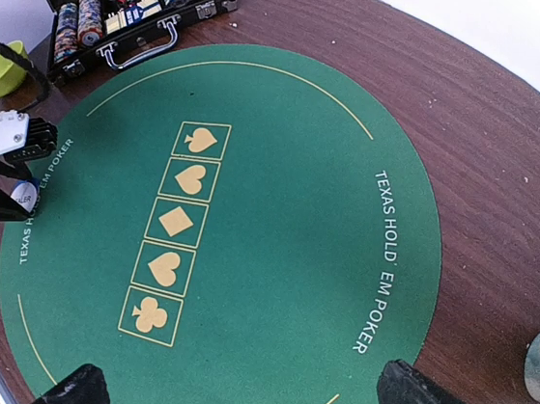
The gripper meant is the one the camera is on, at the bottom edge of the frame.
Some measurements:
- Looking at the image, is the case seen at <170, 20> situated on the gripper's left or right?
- Left.
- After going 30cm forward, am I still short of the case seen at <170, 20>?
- Yes.
